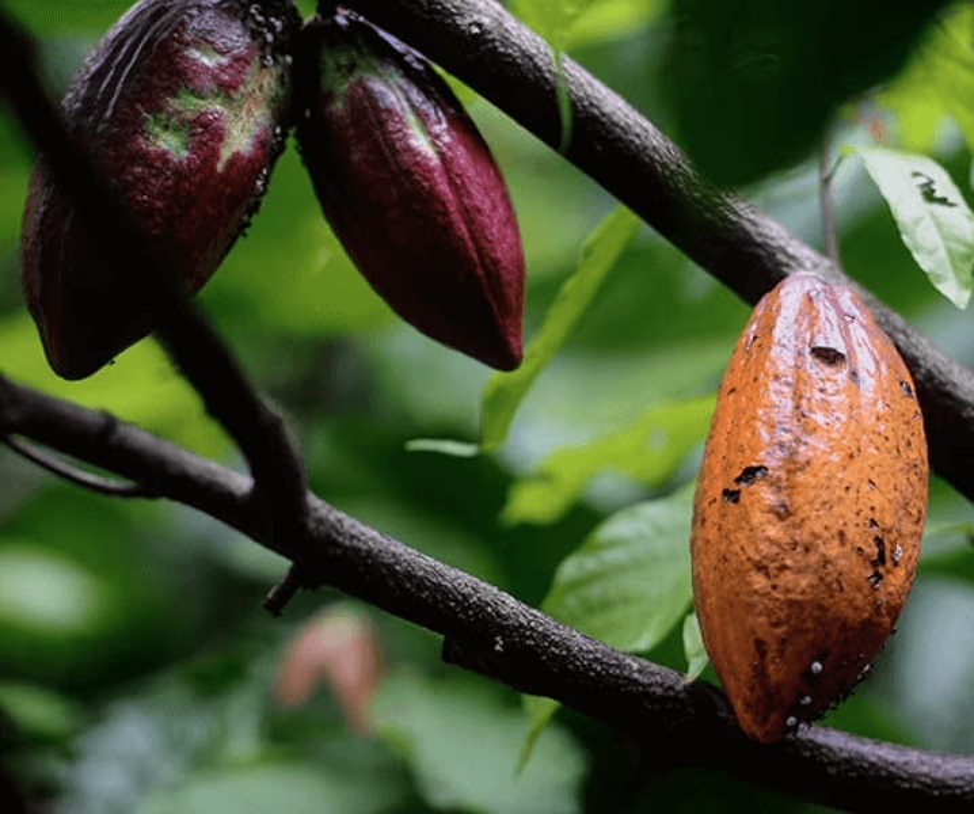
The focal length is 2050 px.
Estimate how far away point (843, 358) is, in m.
0.746
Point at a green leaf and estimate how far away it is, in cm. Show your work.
Location: (554, 326)
Opposite edges: (480, 445), (630, 212)
Span in pixels = sqrt((630 - 480)^2 + (445 - 212)^2) = 277 px
Actual span ≈ 12.5 cm
Depth = focal length * actual span / span in pixels = 2050 * 12.5 / 277 = 92.5 cm
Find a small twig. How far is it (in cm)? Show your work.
Location: (828, 201)
Opposite edges: (824, 136), (836, 265)
Span in pixels = sqrt((836 - 824)^2 + (265 - 136)^2) = 130 px
Actual span ≈ 5.7 cm
Depth = focal length * actual span / span in pixels = 2050 * 5.7 / 130 = 89.9 cm
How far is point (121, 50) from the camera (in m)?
0.764
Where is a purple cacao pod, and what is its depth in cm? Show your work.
Location: (410, 187)
Opposite edges: (320, 16), (508, 369)
Span in pixels = sqrt((508 - 320)^2 + (369 - 16)^2) = 400 px
Actual span ≈ 15.7 cm
Depth = focal length * actual span / span in pixels = 2050 * 15.7 / 400 = 80.5 cm
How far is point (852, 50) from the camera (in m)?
0.523
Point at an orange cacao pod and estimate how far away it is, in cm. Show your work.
Location: (805, 506)
Opposite edges: (776, 738), (829, 286)
Span in pixels = sqrt((829 - 776)^2 + (738 - 286)^2) = 455 px
Actual span ≈ 16.0 cm
Depth = focal length * actual span / span in pixels = 2050 * 16.0 / 455 = 72.1 cm
